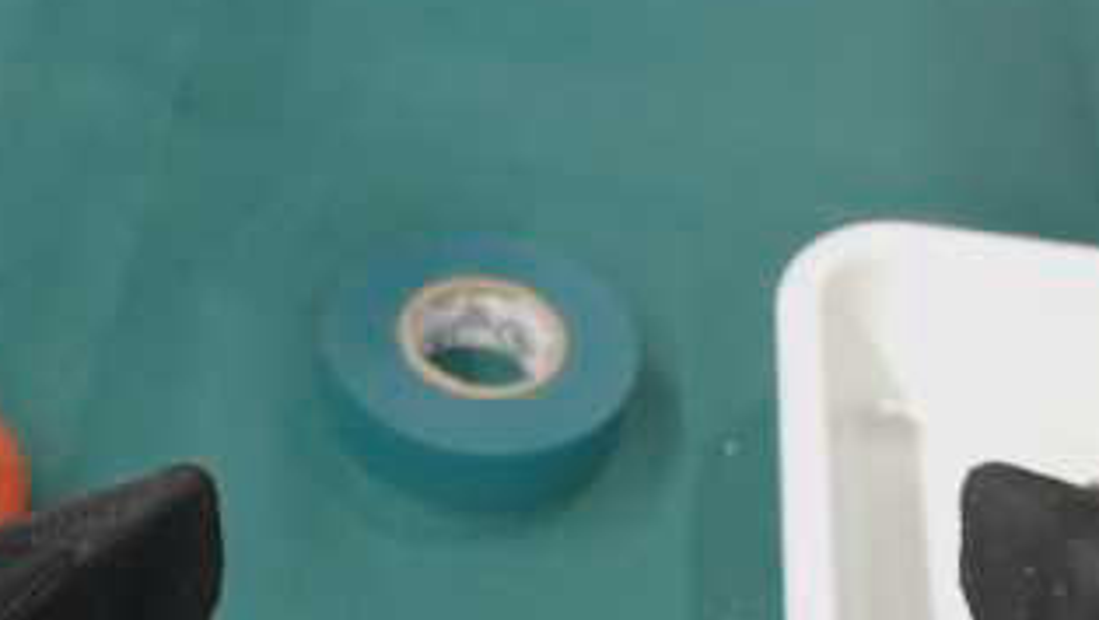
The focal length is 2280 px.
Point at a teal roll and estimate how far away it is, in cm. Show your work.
Location: (481, 355)
Endpoints: (324, 319), (622, 419)
Size in pixels = √((622 − 324)² + (419 − 319)²) = 314 px
True size ≈ 6.8 cm
Depth = focal length × true size ÷ size in pixels = 2280 × 6.8 ÷ 314 = 49.4 cm
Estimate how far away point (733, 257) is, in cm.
55.0
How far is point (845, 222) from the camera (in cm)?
56.7
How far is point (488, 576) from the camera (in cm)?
47.1
